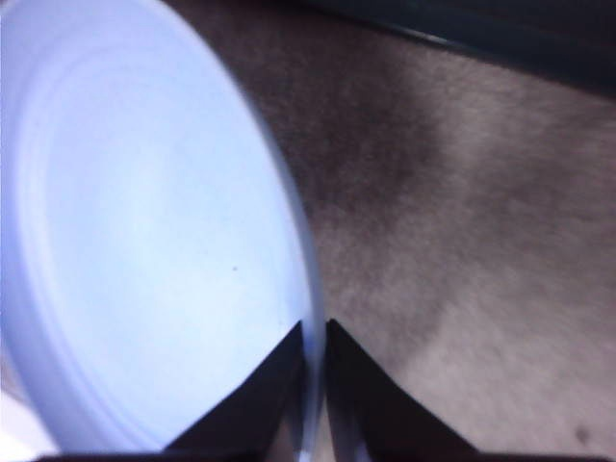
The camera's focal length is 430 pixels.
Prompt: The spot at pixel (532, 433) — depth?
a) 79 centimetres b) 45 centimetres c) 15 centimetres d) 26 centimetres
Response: c) 15 centimetres

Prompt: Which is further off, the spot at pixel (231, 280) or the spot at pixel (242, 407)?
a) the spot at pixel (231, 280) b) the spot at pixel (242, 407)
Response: a) the spot at pixel (231, 280)

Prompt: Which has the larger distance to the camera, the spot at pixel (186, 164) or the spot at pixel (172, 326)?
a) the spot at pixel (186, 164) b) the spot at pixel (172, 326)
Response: b) the spot at pixel (172, 326)

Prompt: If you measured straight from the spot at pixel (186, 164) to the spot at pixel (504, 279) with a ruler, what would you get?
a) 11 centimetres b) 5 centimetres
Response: a) 11 centimetres

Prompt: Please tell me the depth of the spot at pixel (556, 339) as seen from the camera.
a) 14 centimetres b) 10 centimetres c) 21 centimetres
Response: a) 14 centimetres

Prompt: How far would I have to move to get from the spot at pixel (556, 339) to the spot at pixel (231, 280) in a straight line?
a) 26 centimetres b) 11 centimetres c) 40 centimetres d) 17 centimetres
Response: b) 11 centimetres

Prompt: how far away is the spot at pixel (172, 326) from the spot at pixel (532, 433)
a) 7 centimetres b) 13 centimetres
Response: b) 13 centimetres

